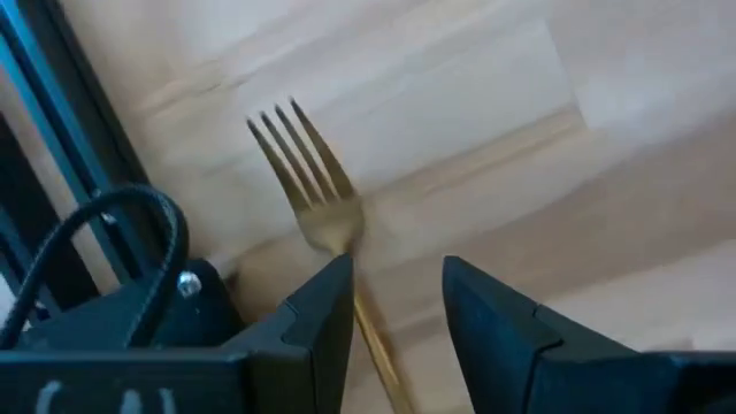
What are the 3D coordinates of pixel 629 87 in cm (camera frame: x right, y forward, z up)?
(9.7, 13.8, 4.6)

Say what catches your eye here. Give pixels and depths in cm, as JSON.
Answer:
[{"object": "fork", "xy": [316, 201], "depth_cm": 16.4}]

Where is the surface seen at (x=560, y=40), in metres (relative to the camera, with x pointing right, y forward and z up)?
(0.071, 0.138, 0.063)

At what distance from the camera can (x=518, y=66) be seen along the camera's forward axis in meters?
0.142

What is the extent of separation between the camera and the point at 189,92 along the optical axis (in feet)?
0.537

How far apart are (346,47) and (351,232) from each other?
3.04 inches

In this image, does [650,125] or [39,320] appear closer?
[650,125]

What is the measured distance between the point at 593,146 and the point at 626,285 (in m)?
0.059

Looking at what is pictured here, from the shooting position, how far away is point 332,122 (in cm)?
15.7

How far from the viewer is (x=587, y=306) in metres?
0.155

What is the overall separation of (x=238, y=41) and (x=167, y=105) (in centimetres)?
4.4

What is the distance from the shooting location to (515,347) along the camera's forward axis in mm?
66

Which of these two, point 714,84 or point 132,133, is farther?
point 132,133

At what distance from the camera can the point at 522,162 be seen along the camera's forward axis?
0.487 ft

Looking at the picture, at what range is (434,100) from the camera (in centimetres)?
14.9

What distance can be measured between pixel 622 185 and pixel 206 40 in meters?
0.181

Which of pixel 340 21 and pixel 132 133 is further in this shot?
pixel 132 133

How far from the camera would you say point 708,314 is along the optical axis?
14.9 cm
